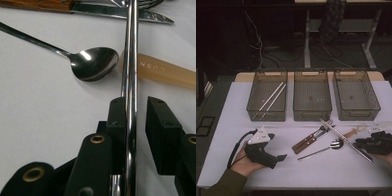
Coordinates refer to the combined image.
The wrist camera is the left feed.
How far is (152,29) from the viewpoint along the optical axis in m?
0.167

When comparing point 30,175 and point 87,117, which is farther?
point 87,117

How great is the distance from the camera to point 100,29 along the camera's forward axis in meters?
0.179

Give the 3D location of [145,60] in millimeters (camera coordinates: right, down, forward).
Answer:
(38, -30, 136)

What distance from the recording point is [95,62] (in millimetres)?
139

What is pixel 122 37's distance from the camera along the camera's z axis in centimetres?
16.8

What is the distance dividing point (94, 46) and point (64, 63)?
0.032 m

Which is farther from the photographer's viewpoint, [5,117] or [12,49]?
[12,49]

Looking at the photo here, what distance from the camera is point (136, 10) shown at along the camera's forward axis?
140 mm

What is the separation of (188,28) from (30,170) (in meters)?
0.171

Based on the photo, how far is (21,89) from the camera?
165 millimetres

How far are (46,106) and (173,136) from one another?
112 millimetres

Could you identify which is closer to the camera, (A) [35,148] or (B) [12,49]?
(A) [35,148]

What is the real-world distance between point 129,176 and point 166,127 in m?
0.034

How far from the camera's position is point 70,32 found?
0.185 meters

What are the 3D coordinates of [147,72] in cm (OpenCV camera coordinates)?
(3.9, -2.0, 13.6)

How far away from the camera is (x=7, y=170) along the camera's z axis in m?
0.135
